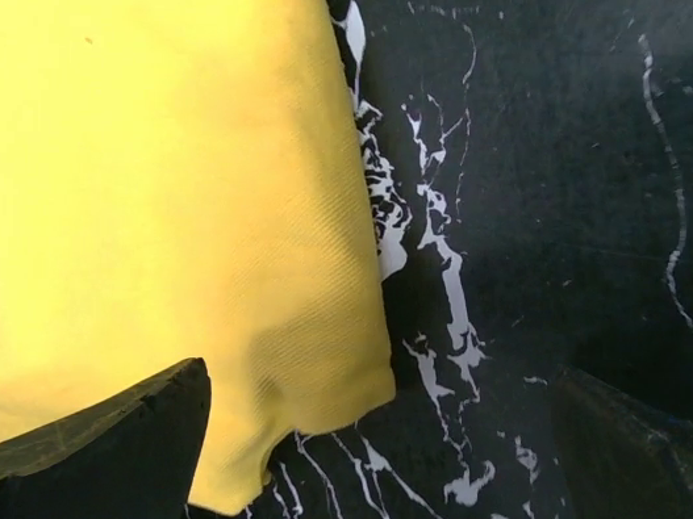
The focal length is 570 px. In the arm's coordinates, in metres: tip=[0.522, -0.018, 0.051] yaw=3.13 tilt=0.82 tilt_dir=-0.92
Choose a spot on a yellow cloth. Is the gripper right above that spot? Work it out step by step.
Yellow cloth: at (119, 116)
Spot straight below the gripper: (435, 340)
Offset right in the image ≈ -0.112 m
Offset up in the image ≈ 0.068 m
Image right, in the arm's axes = (cos(yaw), sin(yaw)) = (cos(3.13), sin(3.13)) = (-1.000, 0.012)
Image up, in the arm's axes = (-sin(yaw), cos(yaw)) = (-0.012, -1.000)
Move = offset right × image right + offset up × image up = -0.112 × (-1.000, 0.012) + 0.068 × (-0.012, -1.000) = (0.111, -0.069) m
Goal = tip + move = (0.522, -0.018) + (0.111, -0.069) = (0.633, -0.087) m
Distance to move = √(0.111² + (-0.069)²) = 0.131 m
Lined up (within 0.02 m)? 0.131 ≥ 0.02, so no
